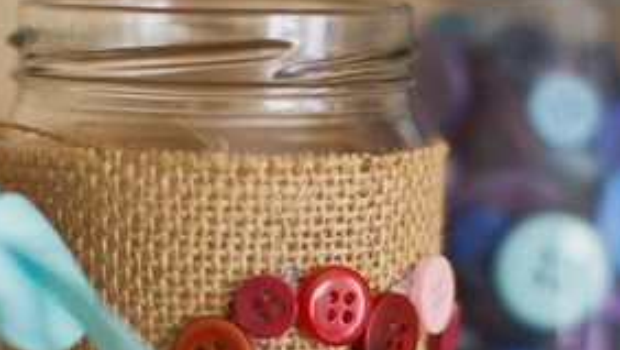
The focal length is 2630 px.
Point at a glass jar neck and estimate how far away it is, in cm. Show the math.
Pixel: (218, 71)
Edges: (16, 67), (407, 80)
Size in pixels = √((407 - 16)² + (80 - 67)²) = 391 px
Real size ≈ 7.3 cm
Distance from the camera = focal length × real size / size in pixels = 2630 × 7.3 / 391 = 49.1 cm
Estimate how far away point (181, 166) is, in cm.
47.9
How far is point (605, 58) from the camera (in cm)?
57.8
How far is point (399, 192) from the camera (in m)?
0.496
